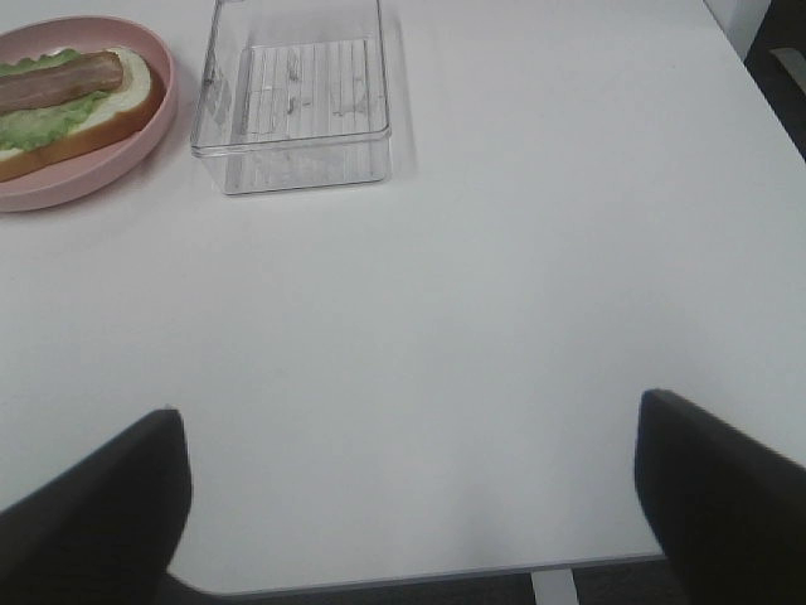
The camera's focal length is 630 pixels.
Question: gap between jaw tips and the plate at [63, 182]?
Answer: 15.6 in

